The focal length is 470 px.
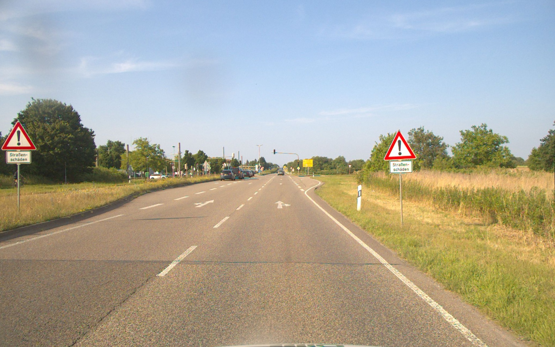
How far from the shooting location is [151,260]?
25.3ft

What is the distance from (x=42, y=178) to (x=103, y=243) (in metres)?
52.9

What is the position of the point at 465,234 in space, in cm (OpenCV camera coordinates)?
(441, 147, 1122)

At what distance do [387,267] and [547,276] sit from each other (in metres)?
2.25

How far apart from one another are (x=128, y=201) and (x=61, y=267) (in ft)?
48.8

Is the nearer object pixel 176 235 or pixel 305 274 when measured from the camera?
pixel 305 274

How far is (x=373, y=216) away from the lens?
14167 millimetres

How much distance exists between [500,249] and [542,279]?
2.64 m

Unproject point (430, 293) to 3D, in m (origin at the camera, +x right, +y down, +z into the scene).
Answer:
(1.87, 1.47, 5.85)

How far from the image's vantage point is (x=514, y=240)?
1098cm

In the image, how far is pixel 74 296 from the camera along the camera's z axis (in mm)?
5481

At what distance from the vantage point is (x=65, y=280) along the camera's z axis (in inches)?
248

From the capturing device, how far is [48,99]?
201ft

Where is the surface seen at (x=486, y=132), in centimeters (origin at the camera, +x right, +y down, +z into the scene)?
(3164, -564, 7233)

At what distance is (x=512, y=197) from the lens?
14.2 meters

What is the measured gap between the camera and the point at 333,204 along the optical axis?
20.3 meters

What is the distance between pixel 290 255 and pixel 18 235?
6.23 m

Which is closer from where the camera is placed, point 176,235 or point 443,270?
point 443,270

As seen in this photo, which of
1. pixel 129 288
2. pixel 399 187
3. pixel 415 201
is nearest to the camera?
pixel 129 288

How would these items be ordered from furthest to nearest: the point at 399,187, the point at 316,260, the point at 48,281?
the point at 399,187
the point at 316,260
the point at 48,281

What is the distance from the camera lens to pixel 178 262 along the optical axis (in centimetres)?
757

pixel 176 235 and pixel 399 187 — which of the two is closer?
pixel 176 235

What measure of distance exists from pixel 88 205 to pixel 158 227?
16.7 feet
